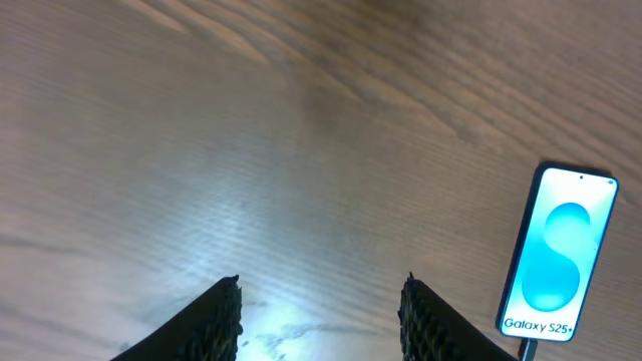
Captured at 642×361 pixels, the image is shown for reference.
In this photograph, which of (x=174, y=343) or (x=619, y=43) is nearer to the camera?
(x=174, y=343)

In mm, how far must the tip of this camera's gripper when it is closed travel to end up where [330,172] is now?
170

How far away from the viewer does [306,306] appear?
0.902 ft

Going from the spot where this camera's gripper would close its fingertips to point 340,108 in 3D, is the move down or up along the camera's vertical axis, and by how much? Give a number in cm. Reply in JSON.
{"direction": "up", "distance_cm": 9.0}

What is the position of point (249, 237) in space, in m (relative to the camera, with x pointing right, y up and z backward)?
(-0.060, -0.045, -0.260)

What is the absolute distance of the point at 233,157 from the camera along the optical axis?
25.0 centimetres

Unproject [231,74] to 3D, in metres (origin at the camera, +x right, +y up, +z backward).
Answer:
(-0.069, 0.079, -0.241)

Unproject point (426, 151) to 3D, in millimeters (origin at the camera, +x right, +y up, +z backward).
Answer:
(84, 24, -267)

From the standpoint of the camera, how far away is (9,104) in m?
0.227

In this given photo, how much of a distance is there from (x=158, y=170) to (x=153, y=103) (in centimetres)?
5.0

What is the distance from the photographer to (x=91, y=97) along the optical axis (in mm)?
233

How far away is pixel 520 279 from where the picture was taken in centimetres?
28.6

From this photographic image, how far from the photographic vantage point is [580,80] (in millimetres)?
272

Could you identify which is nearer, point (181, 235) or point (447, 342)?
point (447, 342)

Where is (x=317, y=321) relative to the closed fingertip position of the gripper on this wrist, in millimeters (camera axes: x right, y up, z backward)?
(-4, -86, -183)

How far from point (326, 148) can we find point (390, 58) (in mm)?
86

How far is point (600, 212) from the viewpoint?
28.2cm

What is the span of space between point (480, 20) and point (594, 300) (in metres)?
0.279

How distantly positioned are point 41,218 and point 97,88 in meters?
0.106

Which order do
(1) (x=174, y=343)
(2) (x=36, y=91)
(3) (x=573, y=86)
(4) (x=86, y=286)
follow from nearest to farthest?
(1) (x=174, y=343), (2) (x=36, y=91), (4) (x=86, y=286), (3) (x=573, y=86)

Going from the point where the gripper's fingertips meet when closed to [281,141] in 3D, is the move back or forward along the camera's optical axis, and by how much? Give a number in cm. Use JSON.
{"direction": "forward", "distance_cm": 15.7}

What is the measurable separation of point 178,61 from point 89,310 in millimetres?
206

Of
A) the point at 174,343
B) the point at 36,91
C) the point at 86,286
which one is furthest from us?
the point at 86,286

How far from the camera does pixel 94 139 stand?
23.7 cm

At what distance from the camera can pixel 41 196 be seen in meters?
0.239

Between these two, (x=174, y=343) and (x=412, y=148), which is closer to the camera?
(x=174, y=343)

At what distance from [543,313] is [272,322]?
0.797 feet
